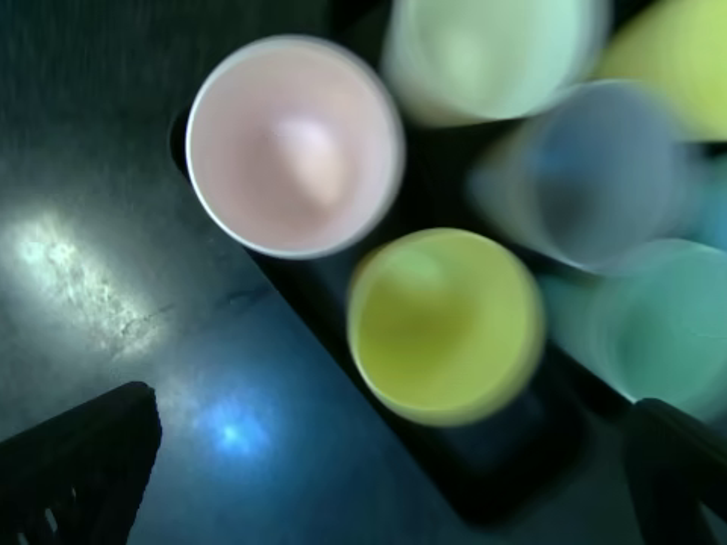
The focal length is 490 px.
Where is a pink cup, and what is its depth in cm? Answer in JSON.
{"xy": [293, 126], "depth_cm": 20.4}
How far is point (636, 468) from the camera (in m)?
0.094
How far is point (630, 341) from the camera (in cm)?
23.2
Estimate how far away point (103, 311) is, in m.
0.254
